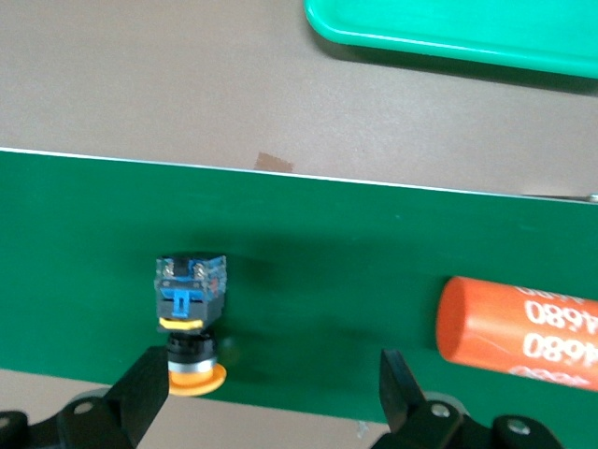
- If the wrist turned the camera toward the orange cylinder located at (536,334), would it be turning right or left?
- Right.
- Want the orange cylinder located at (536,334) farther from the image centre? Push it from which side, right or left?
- Left.
